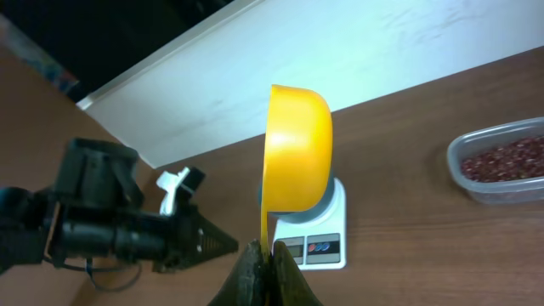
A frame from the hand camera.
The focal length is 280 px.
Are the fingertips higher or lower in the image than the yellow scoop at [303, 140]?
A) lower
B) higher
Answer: A
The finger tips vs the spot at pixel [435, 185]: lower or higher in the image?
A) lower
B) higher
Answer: A
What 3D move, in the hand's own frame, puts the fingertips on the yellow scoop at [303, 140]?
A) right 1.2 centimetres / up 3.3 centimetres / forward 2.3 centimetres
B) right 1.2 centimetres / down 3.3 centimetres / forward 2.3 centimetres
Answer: A
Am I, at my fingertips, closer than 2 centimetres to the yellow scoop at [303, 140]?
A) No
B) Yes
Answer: A
